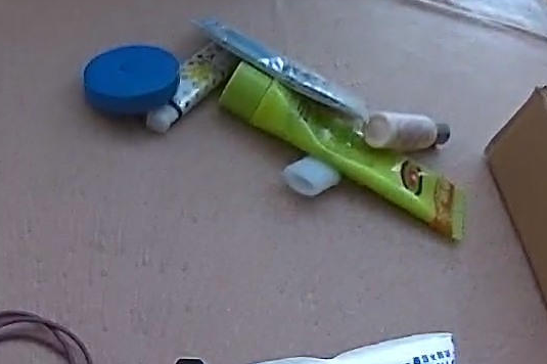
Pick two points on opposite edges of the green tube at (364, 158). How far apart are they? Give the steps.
Actual size ≈ 15.6 cm
Endpoints: (229, 81), (463, 215)
Apparent size = √((463 − 229)² + (215 − 81)²) = 270 px
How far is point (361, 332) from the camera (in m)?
0.292
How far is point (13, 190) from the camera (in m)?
0.254
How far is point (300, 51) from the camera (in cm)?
39.9
